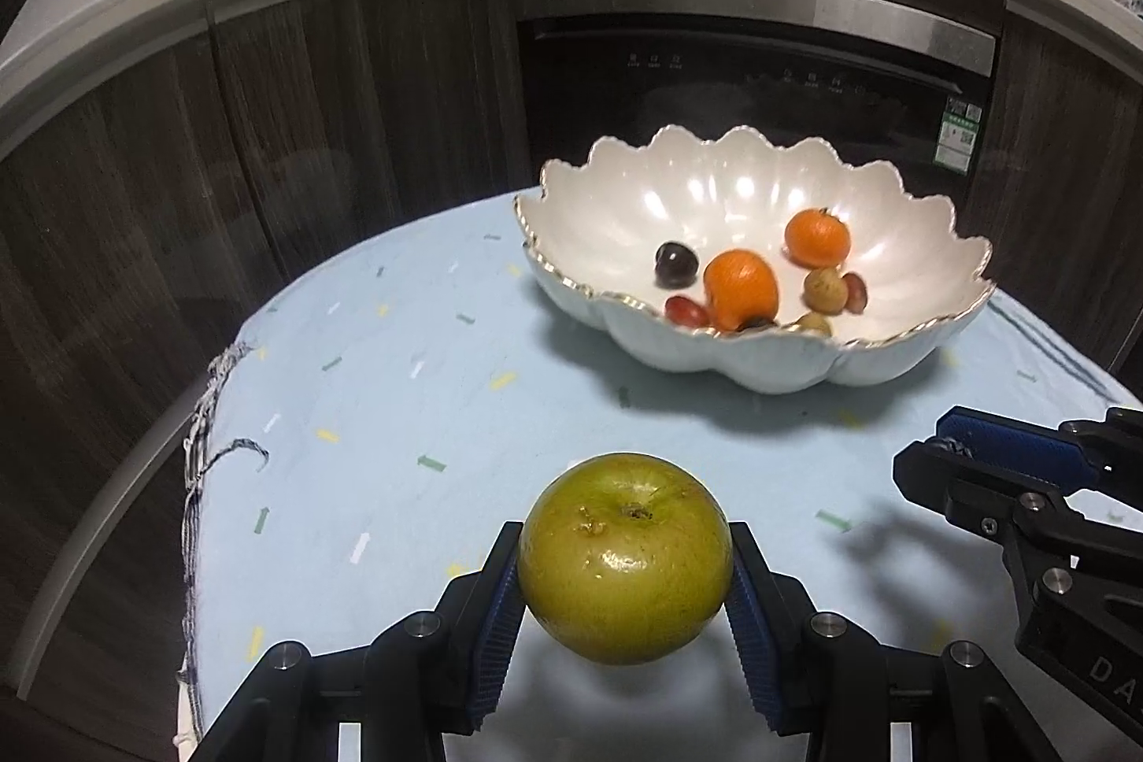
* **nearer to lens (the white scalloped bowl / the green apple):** the green apple
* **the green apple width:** 0.04 m
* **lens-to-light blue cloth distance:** 0.24 m
